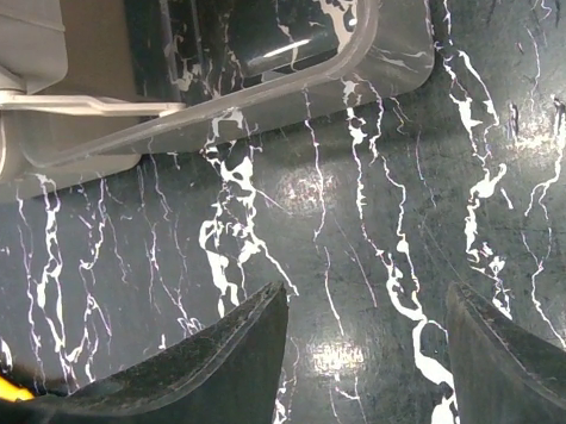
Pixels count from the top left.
how far is the spot at pixel (257, 138) from the spot at pixel (434, 147) in real life
12.2 cm.
Measure how far the spot at pixel (502, 70) and the spot at pixel (160, 213) are from each other.
26.3 cm.
Which of the spot at pixel (415, 328) and the spot at pixel (257, 138) is at the greater distance from the camera?
The spot at pixel (257, 138).
How far does the spot at pixel (160, 213) lie from the point of view of this shot?
40.3 cm.
Measure the spot at pixel (415, 328) to the spot at pixel (498, 336), straight line.
19.2 cm.
What's the distance from my viewpoint to the spot at pixel (305, 124)?
31.9 cm.
